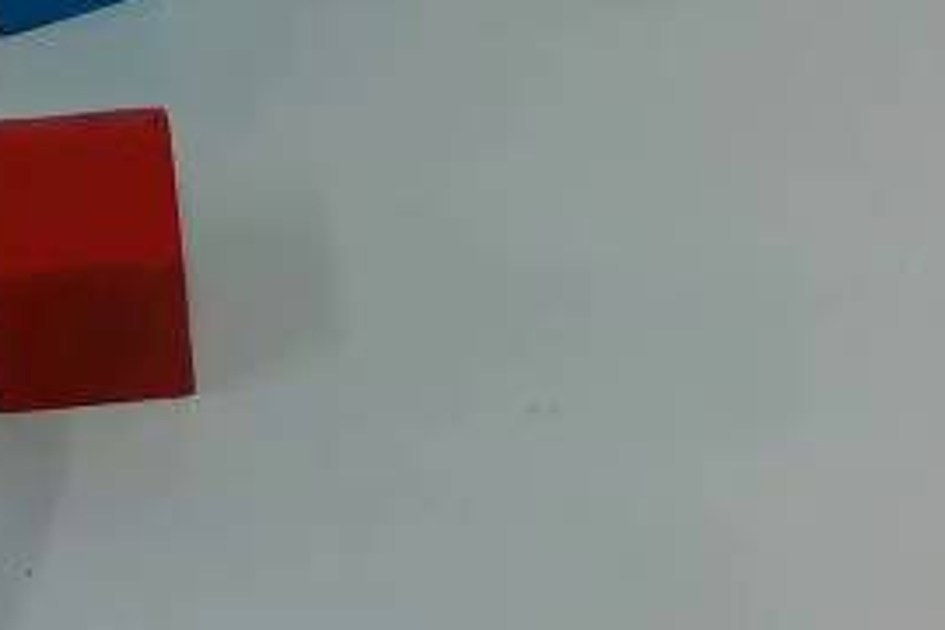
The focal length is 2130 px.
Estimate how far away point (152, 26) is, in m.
0.584
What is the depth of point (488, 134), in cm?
55.1
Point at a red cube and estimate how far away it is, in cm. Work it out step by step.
Pixel: (71, 197)
Endpoints: (61, 118), (88, 404)
Span in pixels = √((88 - 61)² + (404 - 118)²) = 287 px
Physical span ≈ 6.6 cm
Depth = focal length × physical span / span in pixels = 2130 × 6.6 / 287 = 49.0 cm
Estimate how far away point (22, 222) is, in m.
0.471
